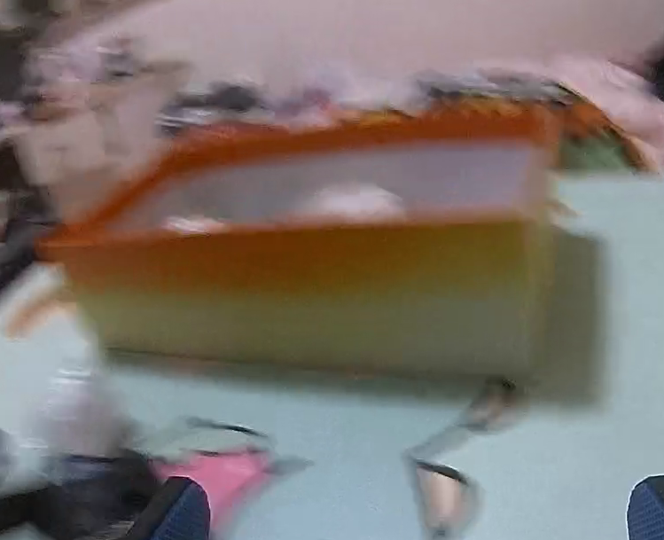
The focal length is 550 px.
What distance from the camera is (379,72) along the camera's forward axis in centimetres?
155.0

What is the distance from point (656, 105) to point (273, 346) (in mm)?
685

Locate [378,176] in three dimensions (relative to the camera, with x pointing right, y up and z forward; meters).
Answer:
(0.028, 0.058, 0.328)

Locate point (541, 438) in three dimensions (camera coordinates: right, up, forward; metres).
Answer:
(0.073, -0.059, 0.173)

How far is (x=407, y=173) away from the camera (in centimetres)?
31.8

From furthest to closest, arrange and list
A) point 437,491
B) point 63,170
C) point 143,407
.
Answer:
point 63,170, point 143,407, point 437,491

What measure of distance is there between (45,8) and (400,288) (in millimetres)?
2343

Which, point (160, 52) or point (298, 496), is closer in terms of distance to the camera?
point (298, 496)

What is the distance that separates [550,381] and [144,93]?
5.349ft

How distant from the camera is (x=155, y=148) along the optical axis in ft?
5.247

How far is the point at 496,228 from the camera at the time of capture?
0.587 ft

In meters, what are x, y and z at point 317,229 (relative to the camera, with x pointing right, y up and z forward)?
(-0.006, 0.015, 0.205)

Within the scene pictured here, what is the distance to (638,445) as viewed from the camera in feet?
0.509

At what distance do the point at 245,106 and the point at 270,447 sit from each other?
158.4 cm

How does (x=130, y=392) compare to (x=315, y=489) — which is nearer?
(x=315, y=489)

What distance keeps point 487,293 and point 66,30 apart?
222.3 centimetres

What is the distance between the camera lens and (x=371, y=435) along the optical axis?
0.197 m

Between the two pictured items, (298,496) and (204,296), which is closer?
(298,496)

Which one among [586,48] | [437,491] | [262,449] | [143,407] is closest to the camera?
[437,491]

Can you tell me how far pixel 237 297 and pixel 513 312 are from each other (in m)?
0.121

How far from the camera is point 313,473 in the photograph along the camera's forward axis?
0.188 meters

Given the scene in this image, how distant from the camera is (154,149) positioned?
1599 mm

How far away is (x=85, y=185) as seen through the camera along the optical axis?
1593mm
